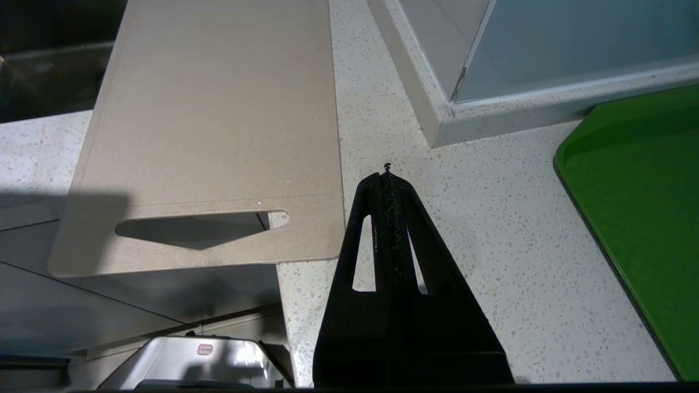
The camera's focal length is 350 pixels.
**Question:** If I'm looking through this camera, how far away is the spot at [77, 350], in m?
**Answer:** 0.922 m.

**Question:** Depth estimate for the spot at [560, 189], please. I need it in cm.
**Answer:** 33.9 cm.

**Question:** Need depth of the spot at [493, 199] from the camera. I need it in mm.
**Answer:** 336 mm.

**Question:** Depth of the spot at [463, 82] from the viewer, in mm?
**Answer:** 304 mm.

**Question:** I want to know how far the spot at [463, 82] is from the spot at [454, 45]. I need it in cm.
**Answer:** 3.1 cm.

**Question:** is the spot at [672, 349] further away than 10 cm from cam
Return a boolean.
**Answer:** True

